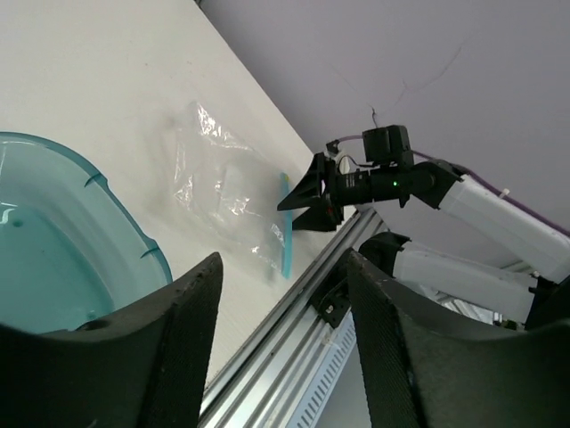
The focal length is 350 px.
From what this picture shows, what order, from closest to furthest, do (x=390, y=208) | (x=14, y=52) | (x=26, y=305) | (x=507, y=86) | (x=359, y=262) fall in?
1. (x=359, y=262)
2. (x=26, y=305)
3. (x=14, y=52)
4. (x=507, y=86)
5. (x=390, y=208)

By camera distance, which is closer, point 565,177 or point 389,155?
point 389,155

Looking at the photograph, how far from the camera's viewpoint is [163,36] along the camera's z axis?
0.70m

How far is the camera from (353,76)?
81.9cm

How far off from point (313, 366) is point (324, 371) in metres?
0.02

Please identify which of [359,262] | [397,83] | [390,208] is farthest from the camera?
[390,208]

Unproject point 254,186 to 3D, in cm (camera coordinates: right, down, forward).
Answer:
(-5.6, -4.5, 64.4)

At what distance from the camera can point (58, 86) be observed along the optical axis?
0.48 m

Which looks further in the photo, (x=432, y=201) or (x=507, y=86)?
(x=507, y=86)

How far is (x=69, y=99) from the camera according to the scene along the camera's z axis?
47.8 cm

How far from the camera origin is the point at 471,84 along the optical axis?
2.321 ft

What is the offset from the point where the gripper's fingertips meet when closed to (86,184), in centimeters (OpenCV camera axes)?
(-20.7, -4.6, 21.7)

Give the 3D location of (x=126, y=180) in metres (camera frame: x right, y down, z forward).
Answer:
(-0.216, -0.041, 0.473)

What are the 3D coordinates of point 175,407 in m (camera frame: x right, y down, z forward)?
(-0.027, 0.049, 0.085)

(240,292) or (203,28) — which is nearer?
(240,292)

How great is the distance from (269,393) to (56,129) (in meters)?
0.45

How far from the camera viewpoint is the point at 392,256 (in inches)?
22.17

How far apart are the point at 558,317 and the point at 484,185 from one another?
7.55 inches

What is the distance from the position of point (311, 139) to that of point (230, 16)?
0.38m

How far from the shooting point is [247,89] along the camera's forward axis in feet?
2.66

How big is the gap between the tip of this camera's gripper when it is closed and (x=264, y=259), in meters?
0.43

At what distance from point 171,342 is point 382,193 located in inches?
19.40

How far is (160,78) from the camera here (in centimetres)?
62.8

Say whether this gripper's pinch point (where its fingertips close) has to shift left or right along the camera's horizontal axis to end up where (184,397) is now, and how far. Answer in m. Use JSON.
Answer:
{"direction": "left", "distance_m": 0.025}

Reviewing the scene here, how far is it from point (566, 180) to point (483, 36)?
33.4 centimetres

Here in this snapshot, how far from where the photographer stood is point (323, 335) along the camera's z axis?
0.58m

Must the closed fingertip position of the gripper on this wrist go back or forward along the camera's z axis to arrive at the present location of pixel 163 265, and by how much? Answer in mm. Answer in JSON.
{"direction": "forward", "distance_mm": 218}
